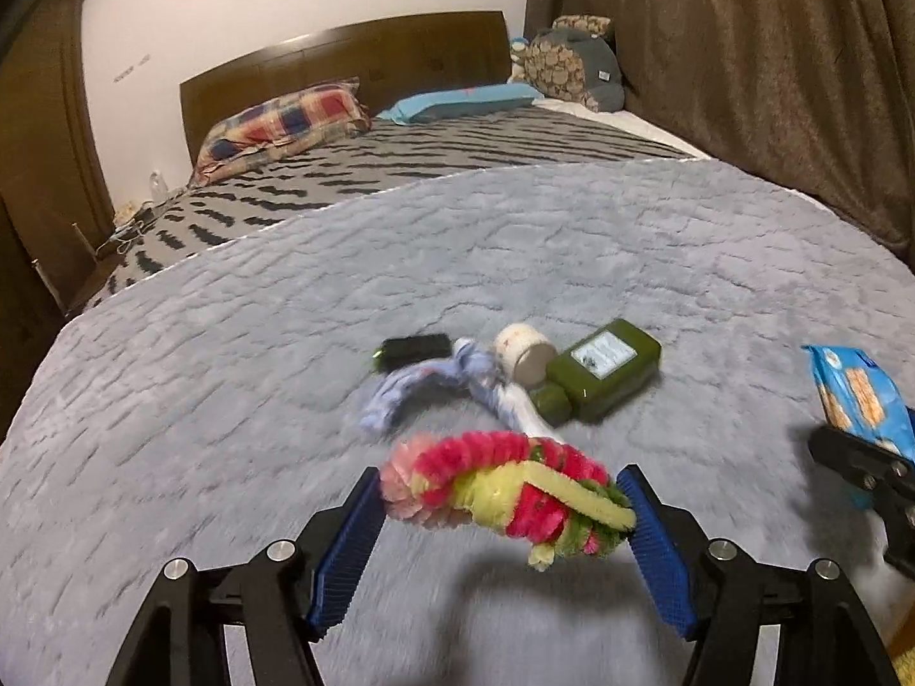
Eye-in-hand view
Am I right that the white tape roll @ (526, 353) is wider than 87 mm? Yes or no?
no
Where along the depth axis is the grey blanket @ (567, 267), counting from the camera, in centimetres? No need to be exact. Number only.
33
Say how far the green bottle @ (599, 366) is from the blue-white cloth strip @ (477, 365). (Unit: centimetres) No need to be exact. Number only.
7
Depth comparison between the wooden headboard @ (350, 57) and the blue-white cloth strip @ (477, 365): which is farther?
wooden headboard
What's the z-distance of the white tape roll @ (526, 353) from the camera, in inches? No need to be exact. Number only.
9
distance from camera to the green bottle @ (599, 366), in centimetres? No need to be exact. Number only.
21
